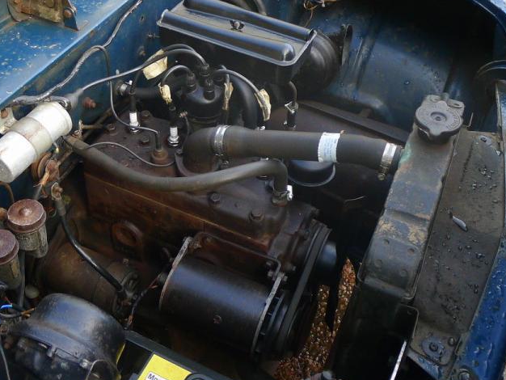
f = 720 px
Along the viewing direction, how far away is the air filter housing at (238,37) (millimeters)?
1106 millimeters
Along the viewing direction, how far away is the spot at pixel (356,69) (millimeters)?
1350 millimeters
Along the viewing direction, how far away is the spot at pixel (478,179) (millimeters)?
965 millimeters
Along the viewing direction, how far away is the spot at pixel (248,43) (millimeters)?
1098 millimeters
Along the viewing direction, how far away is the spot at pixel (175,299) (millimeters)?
994 millimeters
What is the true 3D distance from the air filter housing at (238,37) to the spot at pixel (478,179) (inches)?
15.9 inches
